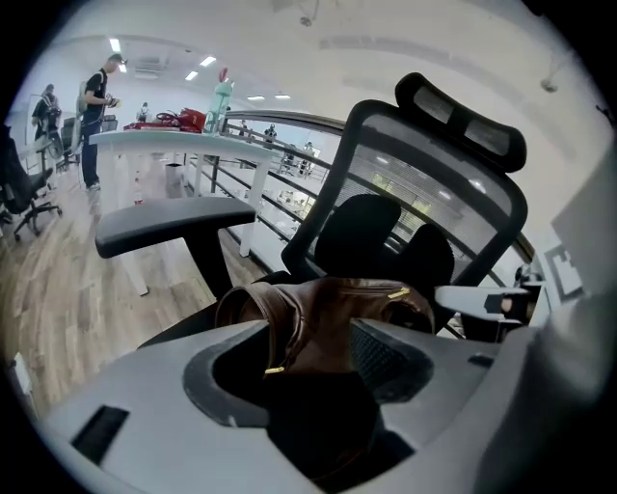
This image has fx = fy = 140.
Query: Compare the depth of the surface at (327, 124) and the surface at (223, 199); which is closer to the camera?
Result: The surface at (223, 199) is nearer.
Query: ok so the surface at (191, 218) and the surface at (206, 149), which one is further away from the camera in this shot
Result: The surface at (206, 149) is further away.
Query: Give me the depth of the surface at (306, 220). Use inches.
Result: The surface at (306, 220) sits about 14.0 in away.
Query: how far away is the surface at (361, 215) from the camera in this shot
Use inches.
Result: About 12.3 in.
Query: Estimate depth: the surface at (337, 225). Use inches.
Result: It's roughly 13.1 in from the lens.
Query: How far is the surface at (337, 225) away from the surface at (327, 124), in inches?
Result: Somewhere around 24.5 in.
